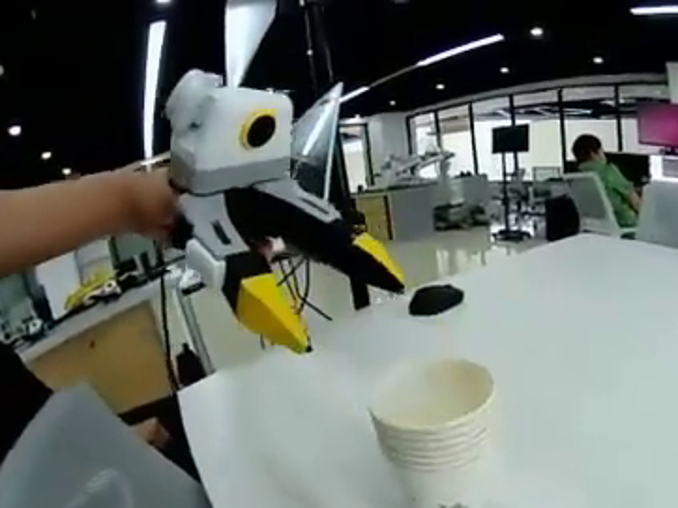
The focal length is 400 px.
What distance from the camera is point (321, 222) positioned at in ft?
0.87

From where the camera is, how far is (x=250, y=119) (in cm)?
23.8

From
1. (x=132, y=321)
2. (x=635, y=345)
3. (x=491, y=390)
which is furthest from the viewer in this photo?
(x=132, y=321)

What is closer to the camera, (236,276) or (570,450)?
(236,276)

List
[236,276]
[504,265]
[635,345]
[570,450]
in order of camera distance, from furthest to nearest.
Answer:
[504,265]
[635,345]
[570,450]
[236,276]

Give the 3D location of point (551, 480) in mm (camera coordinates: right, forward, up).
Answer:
(159, 231, -169)

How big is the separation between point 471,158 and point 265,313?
622.5 cm

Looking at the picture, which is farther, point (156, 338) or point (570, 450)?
point (156, 338)

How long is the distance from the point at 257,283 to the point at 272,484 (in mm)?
207

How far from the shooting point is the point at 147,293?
5.635ft

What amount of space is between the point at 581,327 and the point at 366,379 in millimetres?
313

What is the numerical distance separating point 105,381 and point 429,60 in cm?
478.6

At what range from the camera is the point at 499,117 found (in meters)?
5.61

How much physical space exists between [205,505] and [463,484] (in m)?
0.26

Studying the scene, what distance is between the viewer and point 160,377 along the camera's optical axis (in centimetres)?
177.7

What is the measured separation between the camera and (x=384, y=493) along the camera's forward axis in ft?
0.88

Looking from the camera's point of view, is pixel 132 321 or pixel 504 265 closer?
pixel 504 265

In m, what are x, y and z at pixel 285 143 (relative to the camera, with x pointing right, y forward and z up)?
(-0.041, 0.274, 0.080)

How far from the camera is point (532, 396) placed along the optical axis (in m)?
0.35

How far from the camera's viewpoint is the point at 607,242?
94.8 centimetres

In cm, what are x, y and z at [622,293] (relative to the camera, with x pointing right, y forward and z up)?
(49.4, 56.7, -4.4)

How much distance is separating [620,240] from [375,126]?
5394mm

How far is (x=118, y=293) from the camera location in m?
1.78
